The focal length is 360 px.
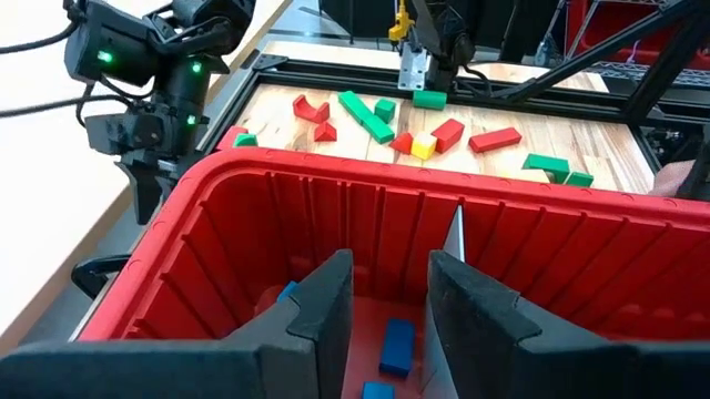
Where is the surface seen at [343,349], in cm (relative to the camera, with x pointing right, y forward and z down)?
(-0.4, 8.7, 3.6)

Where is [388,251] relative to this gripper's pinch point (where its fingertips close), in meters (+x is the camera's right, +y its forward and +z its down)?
(0.020, 0.239, 0.028)

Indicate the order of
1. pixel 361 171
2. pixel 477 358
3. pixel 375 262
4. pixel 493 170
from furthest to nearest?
pixel 493 170
pixel 375 262
pixel 361 171
pixel 477 358

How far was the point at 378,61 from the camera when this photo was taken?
792 millimetres

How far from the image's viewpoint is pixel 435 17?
571 mm

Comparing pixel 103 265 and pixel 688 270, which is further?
pixel 103 265

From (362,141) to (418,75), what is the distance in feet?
0.657

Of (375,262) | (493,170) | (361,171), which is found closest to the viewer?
(361,171)

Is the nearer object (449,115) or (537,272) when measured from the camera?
(537,272)

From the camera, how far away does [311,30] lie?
2.944 meters

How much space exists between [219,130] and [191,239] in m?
0.402

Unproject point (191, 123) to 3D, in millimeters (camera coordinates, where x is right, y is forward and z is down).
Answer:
(-189, 406, -90)

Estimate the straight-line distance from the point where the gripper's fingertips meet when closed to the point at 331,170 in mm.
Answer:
190

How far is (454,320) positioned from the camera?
8.5 centimetres

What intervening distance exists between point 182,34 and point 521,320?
0.412m

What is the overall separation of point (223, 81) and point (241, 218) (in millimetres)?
481

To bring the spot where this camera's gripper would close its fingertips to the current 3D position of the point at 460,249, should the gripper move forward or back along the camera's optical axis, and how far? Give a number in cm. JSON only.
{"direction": "forward", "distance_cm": 16.5}

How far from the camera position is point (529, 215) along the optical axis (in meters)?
0.286

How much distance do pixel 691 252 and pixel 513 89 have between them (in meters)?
0.470

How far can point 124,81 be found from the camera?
0.369m

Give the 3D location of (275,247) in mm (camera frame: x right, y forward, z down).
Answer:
(-82, 361, 45)

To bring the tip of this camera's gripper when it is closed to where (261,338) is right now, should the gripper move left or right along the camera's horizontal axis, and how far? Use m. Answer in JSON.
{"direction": "left", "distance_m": 0.026}

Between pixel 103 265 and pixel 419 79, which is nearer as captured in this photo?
pixel 103 265

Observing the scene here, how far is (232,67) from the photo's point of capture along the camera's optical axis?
72.6 centimetres

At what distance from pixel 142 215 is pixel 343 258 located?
1.399 ft

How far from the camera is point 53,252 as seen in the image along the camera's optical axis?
1.372ft

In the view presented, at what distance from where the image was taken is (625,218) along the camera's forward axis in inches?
10.83
